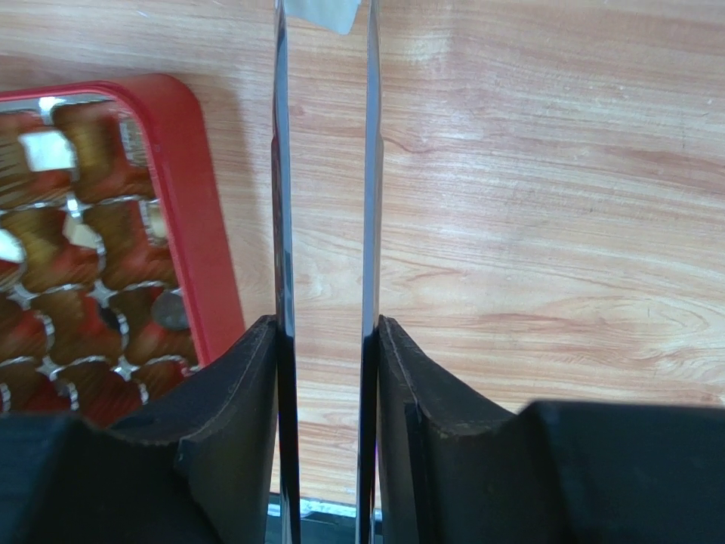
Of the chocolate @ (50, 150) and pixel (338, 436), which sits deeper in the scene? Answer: It would be pixel (338, 436).
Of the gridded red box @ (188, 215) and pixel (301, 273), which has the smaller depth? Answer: Looks like the gridded red box @ (188, 215).
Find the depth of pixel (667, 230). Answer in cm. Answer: Pixel (667, 230) sits about 25.1 centimeters away.
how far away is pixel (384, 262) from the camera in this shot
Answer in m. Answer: Maybe 0.264 meters.
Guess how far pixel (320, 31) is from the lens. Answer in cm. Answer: The camera is 21.8 centimeters from pixel (320, 31).
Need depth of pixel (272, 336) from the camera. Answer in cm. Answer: Approximately 12.1 centimeters.
